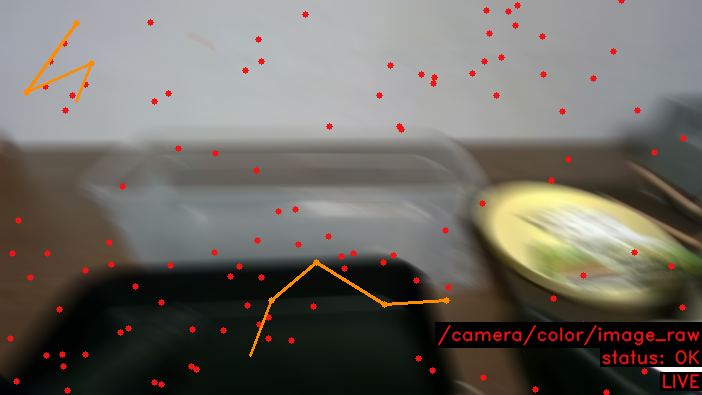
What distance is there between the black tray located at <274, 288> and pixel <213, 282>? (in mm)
Approximately 50 millimetres.
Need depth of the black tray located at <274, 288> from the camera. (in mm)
I'd say 300 millimetres.
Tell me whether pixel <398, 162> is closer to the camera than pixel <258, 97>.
Yes
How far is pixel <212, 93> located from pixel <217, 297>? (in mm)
Somewhere around 384 millimetres.
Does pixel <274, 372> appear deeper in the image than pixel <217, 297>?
No
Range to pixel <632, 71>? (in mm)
Around 580 millimetres.
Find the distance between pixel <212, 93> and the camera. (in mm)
Roughly 568 millimetres from the viewpoint.
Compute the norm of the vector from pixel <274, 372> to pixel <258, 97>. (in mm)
Around 442 millimetres.
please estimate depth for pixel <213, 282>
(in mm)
About 293 millimetres.
